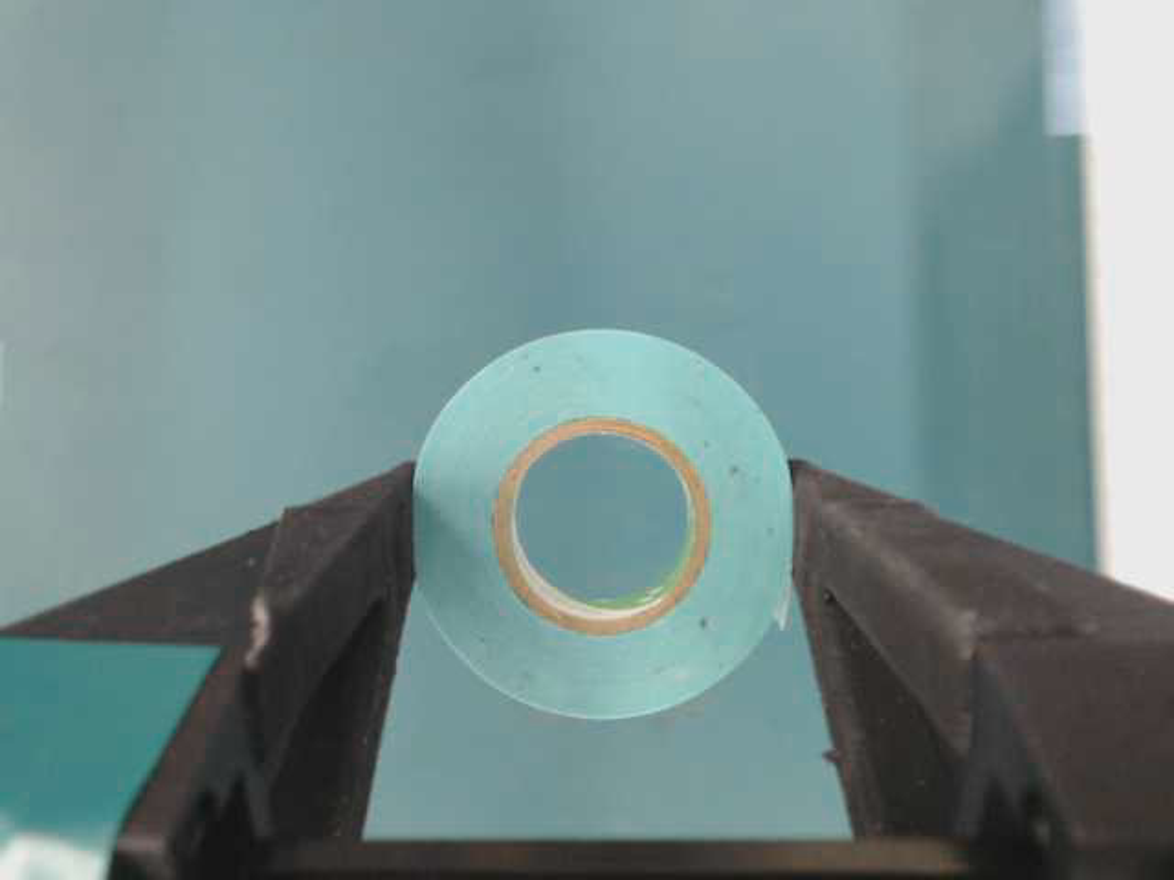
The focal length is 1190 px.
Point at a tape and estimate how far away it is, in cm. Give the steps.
Pixel: (642, 651)
Opposite edges: (603, 330), (603, 717)
Apparent span = 717 - 330 = 387 px
True span ~ 5.4 cm
Distance from the camera = focal length * true span / apparent span = 1190 * 5.4 / 387 = 16.6 cm
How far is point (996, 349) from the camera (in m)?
0.344
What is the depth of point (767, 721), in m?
0.335
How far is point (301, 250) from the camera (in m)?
0.342
